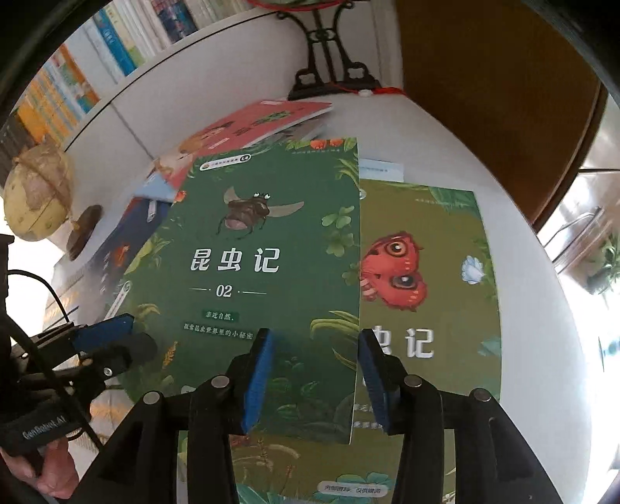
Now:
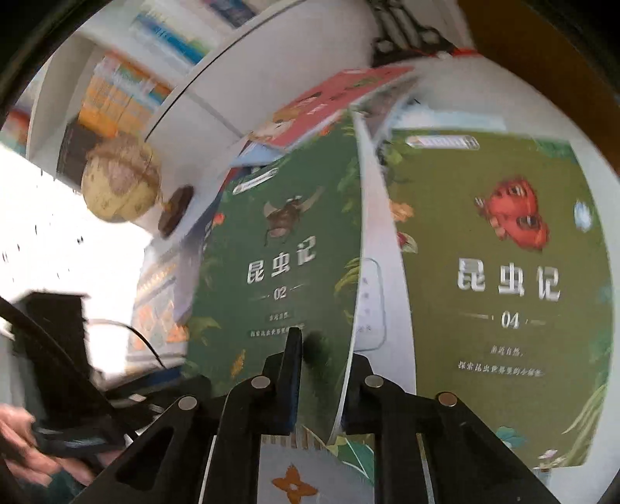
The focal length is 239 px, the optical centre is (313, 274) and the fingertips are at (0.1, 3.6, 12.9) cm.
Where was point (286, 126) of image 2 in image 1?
[188, 158]
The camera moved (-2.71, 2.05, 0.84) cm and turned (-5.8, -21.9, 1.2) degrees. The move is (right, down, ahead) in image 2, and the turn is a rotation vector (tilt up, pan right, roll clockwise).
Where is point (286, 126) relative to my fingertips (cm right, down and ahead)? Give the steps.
In image 1: (188, 158)
Lens distortion: too large to triangulate
Depth by eye ≈ 26.3 cm
Right of the camera ≈ -3.5 cm
Down from the camera ≈ -19.0 cm
Offset = (right, down, depth) − fingertips = (-3.5, -19.0, 26.3) − (0.1, 3.6, 12.9) = (-3.6, -22.6, 13.4) cm
Would closing now pinch that exact spot? no
